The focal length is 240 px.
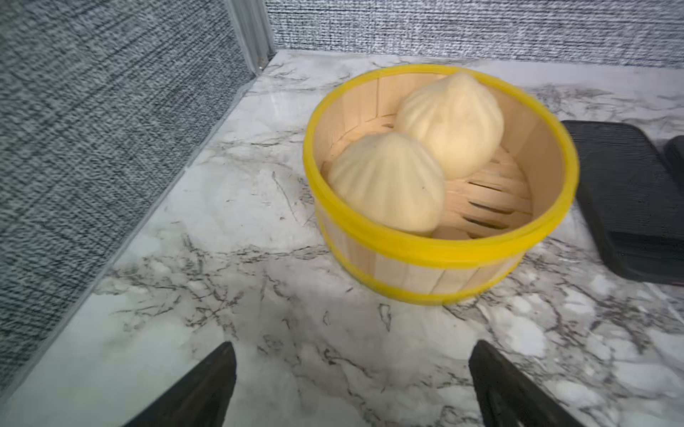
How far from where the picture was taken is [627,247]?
16.3 centimetres

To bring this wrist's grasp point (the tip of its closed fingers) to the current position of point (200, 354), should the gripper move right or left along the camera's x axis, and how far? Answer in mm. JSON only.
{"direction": "left", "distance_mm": 93}

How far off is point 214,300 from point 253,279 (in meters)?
0.03

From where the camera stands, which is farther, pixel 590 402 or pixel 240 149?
pixel 240 149

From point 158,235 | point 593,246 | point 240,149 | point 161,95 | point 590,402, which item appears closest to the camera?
point 590,402

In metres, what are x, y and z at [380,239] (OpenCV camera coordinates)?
(0.014, 0.009, 0.114)

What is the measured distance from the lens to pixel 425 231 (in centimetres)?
13.1

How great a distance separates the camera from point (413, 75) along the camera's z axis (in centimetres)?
19.6

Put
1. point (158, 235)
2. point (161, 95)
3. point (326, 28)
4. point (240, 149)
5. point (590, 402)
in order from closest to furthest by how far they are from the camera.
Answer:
point (590, 402) → point (158, 235) → point (240, 149) → point (161, 95) → point (326, 28)

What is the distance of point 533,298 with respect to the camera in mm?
156

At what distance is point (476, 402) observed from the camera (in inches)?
2.86

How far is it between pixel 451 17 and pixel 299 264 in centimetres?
36.5

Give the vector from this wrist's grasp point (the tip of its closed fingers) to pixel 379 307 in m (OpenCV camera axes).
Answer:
(0.020, 0.004, 0.063)

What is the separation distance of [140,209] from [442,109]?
0.31m

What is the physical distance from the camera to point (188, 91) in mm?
307

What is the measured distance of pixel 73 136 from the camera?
205 mm

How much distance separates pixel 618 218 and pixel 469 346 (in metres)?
0.15

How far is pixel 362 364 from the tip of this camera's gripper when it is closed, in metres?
0.06

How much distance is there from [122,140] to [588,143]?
0.44m

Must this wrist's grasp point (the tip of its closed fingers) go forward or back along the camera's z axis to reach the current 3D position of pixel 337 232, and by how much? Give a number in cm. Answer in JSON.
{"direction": "forward", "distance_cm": 3.8}

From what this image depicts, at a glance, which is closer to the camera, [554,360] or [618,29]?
[554,360]

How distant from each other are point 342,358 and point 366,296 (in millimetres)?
38

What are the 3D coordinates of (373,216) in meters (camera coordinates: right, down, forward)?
(0.012, -0.001, 0.126)

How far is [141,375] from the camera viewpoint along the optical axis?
0.14 metres

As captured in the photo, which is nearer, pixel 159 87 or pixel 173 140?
pixel 159 87

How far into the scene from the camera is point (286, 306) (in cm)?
16.1

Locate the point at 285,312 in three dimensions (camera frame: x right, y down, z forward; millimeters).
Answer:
(-43, 58, 158)
